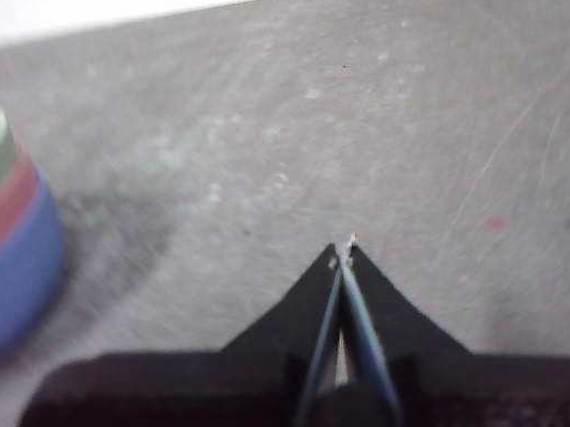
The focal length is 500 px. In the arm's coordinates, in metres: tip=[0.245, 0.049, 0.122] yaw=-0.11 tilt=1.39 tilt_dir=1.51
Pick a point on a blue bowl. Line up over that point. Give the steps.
Blue bowl: pixel (19, 277)
Spot straight below the gripper: below the picture
Offset right in the picture ≈ -0.187 m
Offset up in the picture ≈ 0.091 m
Picture right, in the arm's axes = (cos(yaw), sin(yaw)) = (cos(-0.11), sin(-0.11)) = (0.994, -0.110)
Picture up, in the arm's axes = (-sin(yaw), cos(yaw)) = (0.110, 0.994)
Move = offset right · picture right + offset up · picture up = -0.187 · (0.994, -0.110) + 0.091 · (0.110, 0.994) = (-0.176, 0.111) m
Goal = tip + move = (0.245, 0.049) + (-0.176, 0.111) = (0.069, 0.160) m
Length of the move = √((-0.176)² + 0.111²) = 0.208 m
Lined up to begin with (within 0.02 m)? 0.208 ≥ 0.02, so no
